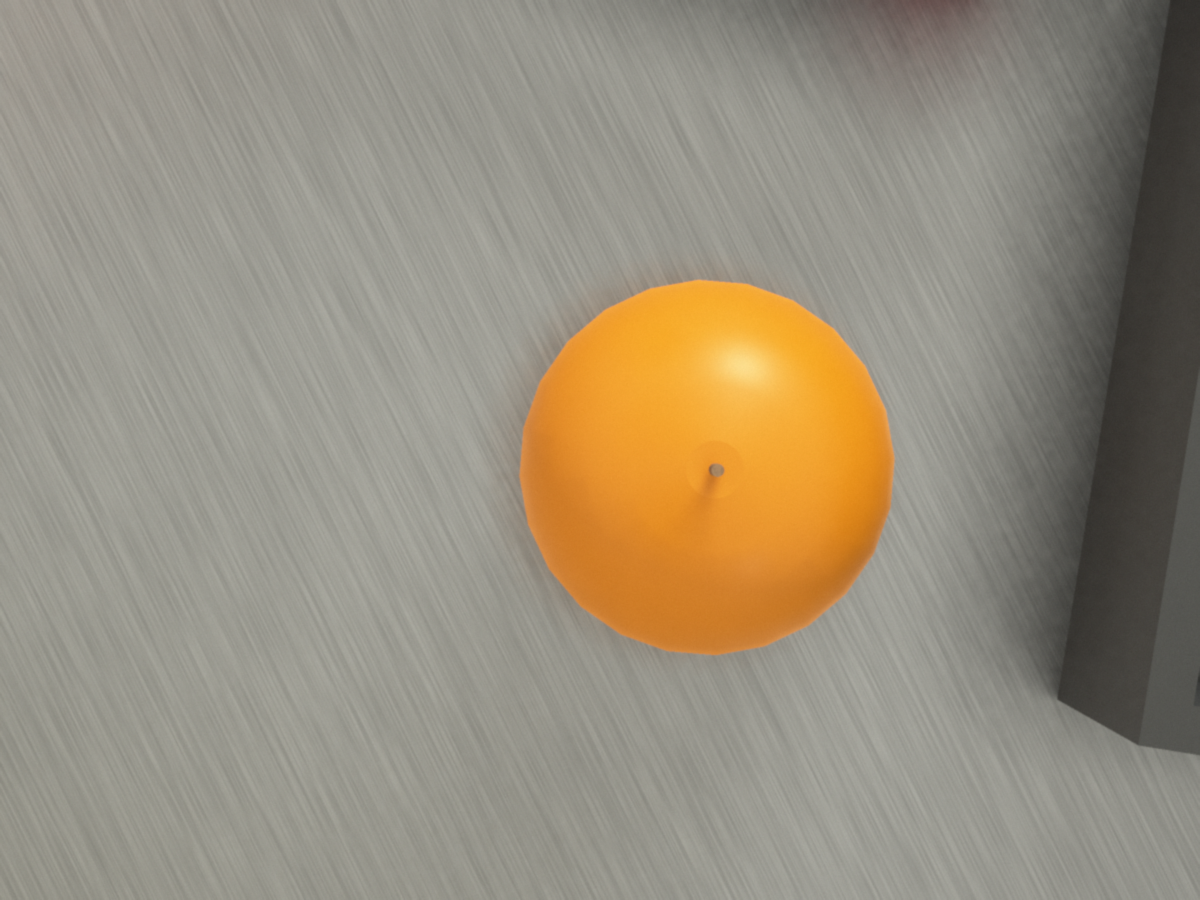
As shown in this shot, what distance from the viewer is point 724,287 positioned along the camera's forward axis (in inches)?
17.70

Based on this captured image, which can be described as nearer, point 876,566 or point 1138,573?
point 1138,573

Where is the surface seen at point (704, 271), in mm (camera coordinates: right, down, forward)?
(24, -41, 497)

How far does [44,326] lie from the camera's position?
497mm

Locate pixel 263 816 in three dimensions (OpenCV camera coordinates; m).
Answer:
(-0.077, 0.084, 0.498)

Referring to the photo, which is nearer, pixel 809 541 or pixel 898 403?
pixel 809 541

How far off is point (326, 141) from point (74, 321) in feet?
0.233

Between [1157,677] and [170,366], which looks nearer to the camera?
[1157,677]

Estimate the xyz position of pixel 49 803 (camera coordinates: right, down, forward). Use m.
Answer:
(-0.126, 0.081, 0.498)

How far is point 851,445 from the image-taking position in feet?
1.425

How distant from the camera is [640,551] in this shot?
430mm

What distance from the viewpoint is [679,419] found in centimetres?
42.6

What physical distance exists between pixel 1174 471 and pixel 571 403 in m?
0.120

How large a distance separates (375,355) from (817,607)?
122 mm

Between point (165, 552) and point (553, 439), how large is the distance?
11.1cm

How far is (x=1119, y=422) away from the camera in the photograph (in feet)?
1.577

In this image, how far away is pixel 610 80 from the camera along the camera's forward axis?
497mm

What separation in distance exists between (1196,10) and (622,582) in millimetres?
178

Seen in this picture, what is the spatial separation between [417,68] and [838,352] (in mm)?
125

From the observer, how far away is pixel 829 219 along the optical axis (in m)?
0.497

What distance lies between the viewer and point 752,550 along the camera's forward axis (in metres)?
0.427
